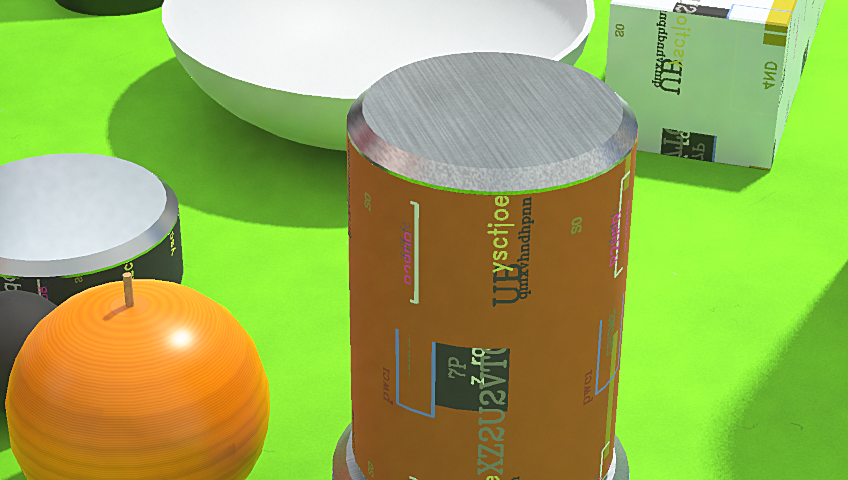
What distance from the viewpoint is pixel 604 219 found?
1.426 ft

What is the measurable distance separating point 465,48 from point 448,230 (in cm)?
38.9

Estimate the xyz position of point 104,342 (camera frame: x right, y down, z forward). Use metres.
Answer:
(-0.089, 0.028, 0.491)

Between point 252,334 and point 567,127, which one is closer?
point 567,127

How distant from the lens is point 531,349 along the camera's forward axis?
1.449ft

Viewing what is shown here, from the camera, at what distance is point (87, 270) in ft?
1.948

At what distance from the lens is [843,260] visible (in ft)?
2.175

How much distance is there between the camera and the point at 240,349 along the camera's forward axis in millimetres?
508

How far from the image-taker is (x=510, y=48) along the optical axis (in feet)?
2.594

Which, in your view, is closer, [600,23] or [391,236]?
[391,236]

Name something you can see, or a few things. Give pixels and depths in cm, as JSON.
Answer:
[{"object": "can", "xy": [487, 269], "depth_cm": 42.8}]

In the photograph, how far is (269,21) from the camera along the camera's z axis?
80.4cm

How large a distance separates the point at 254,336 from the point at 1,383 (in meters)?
0.097

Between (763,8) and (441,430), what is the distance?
12.33 inches

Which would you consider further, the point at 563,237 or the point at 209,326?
the point at 209,326

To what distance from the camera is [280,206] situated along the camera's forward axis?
2.281 ft

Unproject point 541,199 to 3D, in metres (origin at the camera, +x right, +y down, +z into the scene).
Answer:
(0.028, -0.010, 0.420)

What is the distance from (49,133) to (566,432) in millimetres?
360
